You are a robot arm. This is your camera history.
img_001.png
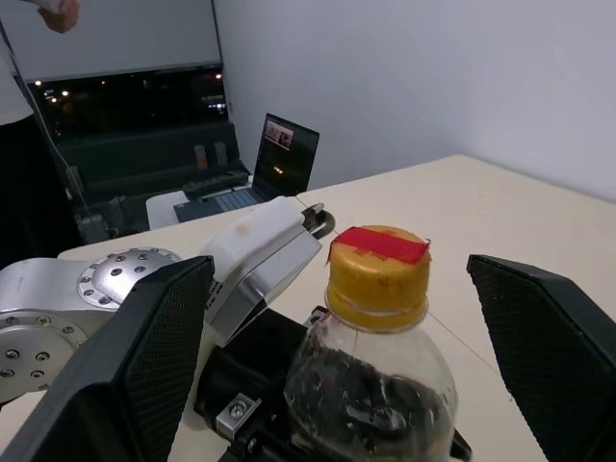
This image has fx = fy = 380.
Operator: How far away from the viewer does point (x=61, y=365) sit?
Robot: 175 millimetres from the camera.
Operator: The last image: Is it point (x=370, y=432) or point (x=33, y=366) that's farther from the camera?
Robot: point (x=33, y=366)
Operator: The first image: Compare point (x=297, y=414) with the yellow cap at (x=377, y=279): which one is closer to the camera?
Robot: The yellow cap at (x=377, y=279), it seems.
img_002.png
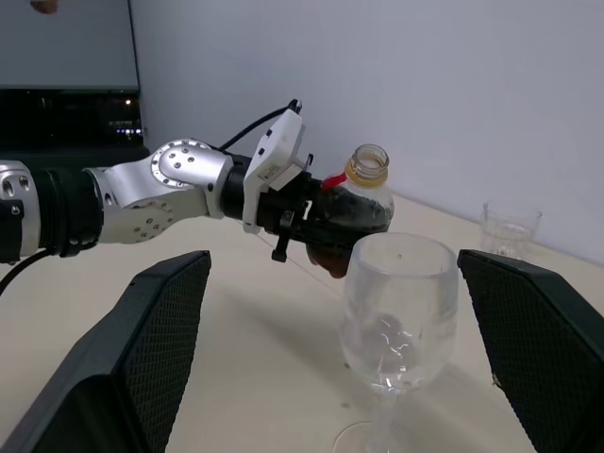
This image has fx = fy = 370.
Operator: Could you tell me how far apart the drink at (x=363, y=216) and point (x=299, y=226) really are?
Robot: Close to 52 millimetres.
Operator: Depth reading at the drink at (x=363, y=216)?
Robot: About 292 millimetres.
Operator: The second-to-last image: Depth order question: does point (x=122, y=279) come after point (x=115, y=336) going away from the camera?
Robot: yes
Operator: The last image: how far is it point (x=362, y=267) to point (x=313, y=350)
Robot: roughly 218 millimetres
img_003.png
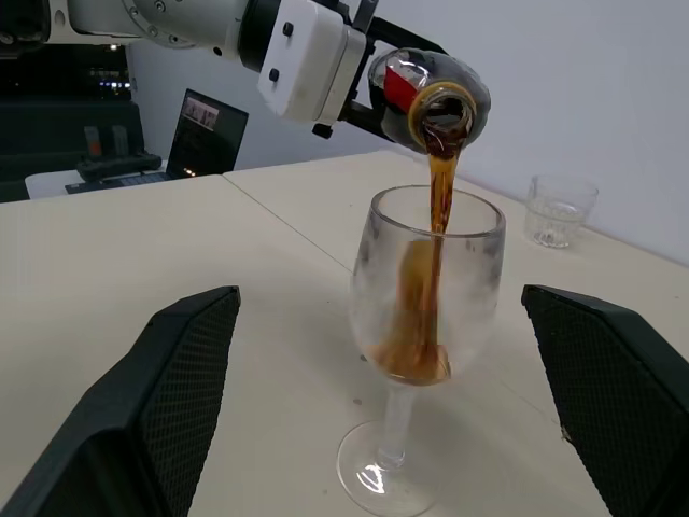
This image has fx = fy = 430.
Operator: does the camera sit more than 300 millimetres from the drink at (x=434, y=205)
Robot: no
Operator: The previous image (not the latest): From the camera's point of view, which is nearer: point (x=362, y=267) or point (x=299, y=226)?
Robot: Point (x=362, y=267) is the nearer one.
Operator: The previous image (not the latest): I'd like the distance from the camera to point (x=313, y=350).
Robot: The camera is 387 millimetres from point (x=313, y=350).
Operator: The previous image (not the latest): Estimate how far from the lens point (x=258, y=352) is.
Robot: Its depth is about 385 millimetres.
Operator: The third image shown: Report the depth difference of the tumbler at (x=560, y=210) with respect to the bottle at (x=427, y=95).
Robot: The tumbler at (x=560, y=210) is 370 millimetres farther back.
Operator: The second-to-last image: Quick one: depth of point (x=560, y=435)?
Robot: It's roughly 65 millimetres from the lens.
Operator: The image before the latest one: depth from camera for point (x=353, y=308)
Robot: I'd say 207 millimetres.
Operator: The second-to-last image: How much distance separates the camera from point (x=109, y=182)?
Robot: 292 millimetres from the camera.
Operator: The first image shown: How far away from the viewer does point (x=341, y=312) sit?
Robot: Roughly 104 millimetres from the viewpoint.
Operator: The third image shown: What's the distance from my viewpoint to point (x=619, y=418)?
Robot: Point (x=619, y=418) sits about 69 millimetres away.
